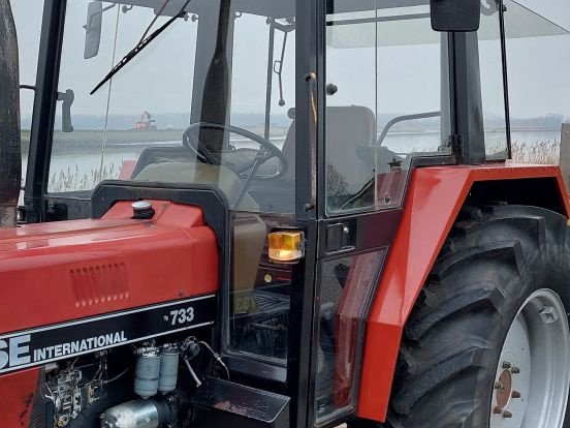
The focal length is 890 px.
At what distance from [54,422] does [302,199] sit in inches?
36.5

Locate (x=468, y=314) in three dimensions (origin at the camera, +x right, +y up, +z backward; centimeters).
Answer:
(57, -32, -287)

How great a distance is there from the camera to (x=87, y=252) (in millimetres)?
2253

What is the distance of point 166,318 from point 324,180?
606 millimetres

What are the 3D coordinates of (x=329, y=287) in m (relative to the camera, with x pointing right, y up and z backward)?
(0.13, -0.22, -2.71)

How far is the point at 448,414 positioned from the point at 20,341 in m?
1.35

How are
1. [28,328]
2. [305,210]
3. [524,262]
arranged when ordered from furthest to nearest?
1. [524,262]
2. [305,210]
3. [28,328]

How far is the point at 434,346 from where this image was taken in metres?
2.83

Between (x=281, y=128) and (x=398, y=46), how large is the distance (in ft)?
1.86

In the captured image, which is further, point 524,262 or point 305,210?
point 524,262

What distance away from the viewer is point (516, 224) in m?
3.18

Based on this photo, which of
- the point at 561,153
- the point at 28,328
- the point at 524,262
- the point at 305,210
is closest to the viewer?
the point at 28,328

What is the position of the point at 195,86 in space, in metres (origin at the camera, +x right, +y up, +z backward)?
(-0.30, 0.43, -3.00)

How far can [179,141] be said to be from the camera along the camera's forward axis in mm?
2926

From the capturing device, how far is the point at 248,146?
2.85 meters

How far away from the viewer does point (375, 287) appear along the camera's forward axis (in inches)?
113

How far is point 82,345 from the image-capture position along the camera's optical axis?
2231mm

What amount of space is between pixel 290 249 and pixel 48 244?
2.28ft

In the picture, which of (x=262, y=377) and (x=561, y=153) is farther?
(x=561, y=153)

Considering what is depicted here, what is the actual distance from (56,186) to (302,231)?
1.05 meters

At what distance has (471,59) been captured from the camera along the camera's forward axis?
3432mm

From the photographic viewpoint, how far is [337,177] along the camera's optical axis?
273 centimetres
